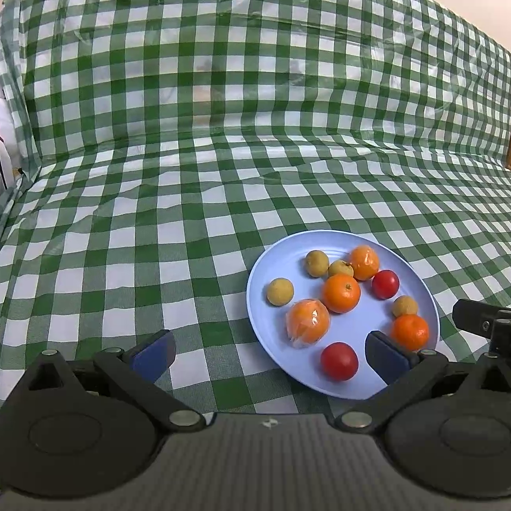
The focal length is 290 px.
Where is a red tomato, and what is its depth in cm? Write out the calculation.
Location: (338, 359)
Edge pixels: (323, 370), (356, 353)
Span in the image = sqrt((356 - 323)^2 + (370 - 353)^2) = 37 px
Actual span ≈ 3.1 cm
Depth = focal length * actual span / span in the image = 290 * 3.1 / 37 = 24.3 cm
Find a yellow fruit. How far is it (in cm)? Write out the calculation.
Location: (281, 288)
Edge pixels: (280, 278), (280, 306)
Span in the image = 306 - 278 = 28 px
Actual span ≈ 2.7 cm
Depth = focal length * actual span / span in the image = 290 * 2.7 / 28 = 28.0 cm
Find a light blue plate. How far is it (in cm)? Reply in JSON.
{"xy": [283, 260], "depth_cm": 31.5}
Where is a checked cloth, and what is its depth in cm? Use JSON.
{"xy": [185, 135], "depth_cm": 49.7}
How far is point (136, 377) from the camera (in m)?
0.075
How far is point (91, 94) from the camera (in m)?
0.381
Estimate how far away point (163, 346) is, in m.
0.125
